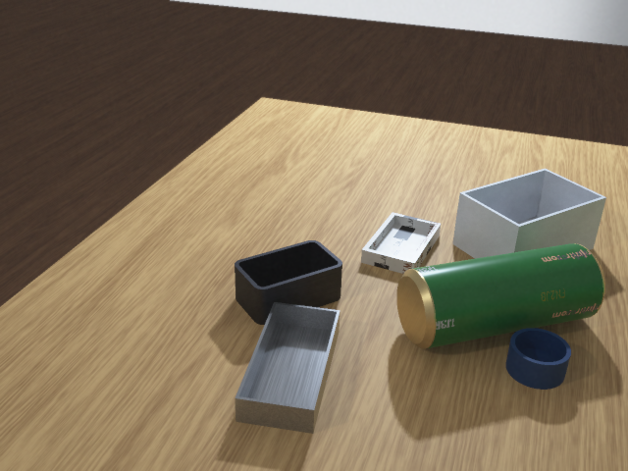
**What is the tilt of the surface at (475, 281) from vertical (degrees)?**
63°

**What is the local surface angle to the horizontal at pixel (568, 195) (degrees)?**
90°

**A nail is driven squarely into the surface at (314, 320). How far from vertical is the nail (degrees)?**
90°

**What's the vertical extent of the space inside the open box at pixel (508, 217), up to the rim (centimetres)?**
4.5 centimeters

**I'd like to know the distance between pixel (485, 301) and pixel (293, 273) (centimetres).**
15.2 centimeters

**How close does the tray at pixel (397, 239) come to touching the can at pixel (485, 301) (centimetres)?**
4.8 centimeters

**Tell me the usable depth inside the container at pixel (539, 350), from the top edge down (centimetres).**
1.5 centimeters

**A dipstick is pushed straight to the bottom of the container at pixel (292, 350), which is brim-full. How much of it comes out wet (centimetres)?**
1.6 centimeters

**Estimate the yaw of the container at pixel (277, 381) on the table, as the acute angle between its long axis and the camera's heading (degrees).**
10°

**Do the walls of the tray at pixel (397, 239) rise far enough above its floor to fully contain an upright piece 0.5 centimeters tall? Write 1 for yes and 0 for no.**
1

